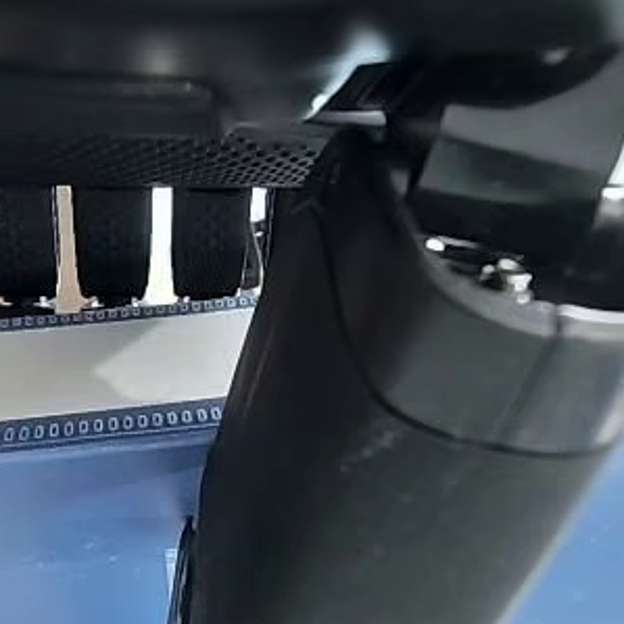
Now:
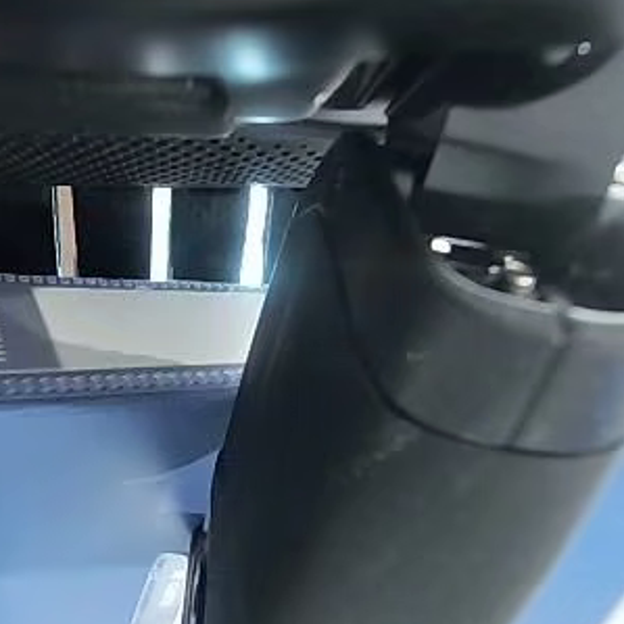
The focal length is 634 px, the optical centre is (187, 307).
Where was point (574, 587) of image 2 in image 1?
hidden
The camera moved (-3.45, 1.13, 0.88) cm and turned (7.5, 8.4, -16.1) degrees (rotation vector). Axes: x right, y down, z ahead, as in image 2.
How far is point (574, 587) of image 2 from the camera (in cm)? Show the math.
In image 1: hidden, so can't triangulate
Depth by eye ≈ 15.2 cm
